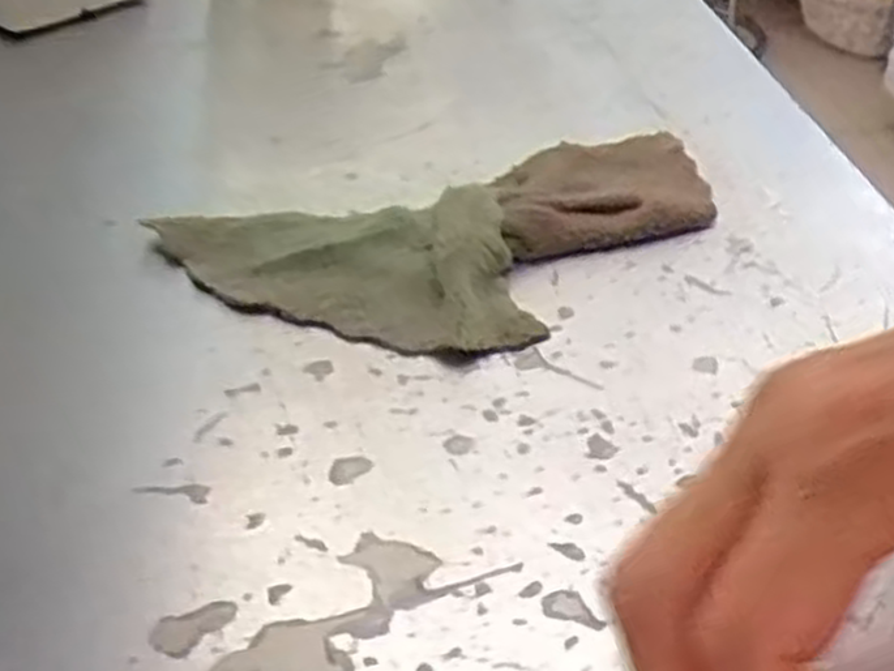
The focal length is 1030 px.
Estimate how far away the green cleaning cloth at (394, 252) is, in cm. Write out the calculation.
Edge pixels: (196, 284), (710, 195)
Real span ≈ 20.5 cm
Apparent span = √((710 − 196)² + (284 − 195)²) = 522 px
Distance = focal length × real span / apparent span = 1030 × 20.5 / 522 = 40.5 cm
